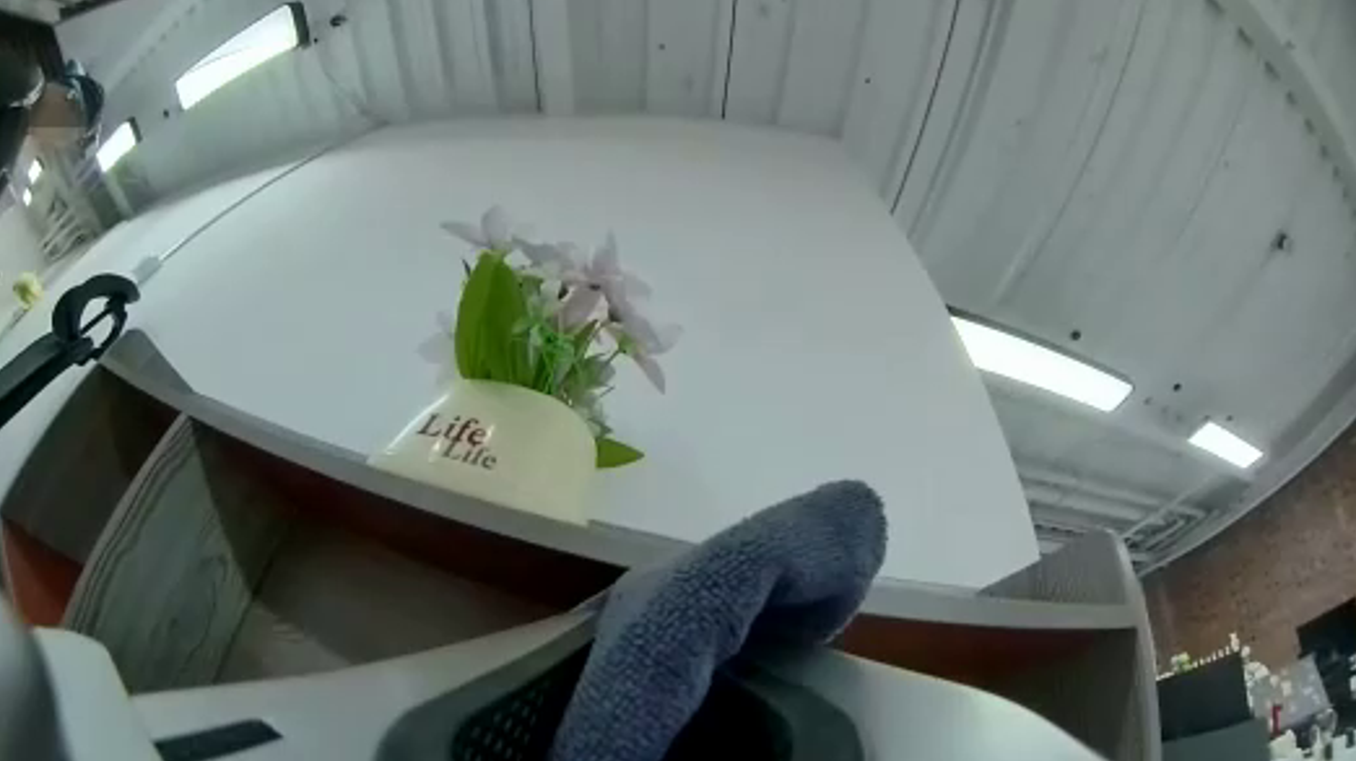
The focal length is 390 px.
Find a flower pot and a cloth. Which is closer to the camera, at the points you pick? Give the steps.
Flower pot: pixel (494, 442), depth ≈ 17.9 cm
Cloth: pixel (783, 577), depth ≈ 7.4 cm
Depths: 7.4 < 17.9
Answer: cloth
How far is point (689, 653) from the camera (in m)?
0.064
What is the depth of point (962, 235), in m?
1.249
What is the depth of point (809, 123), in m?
1.149
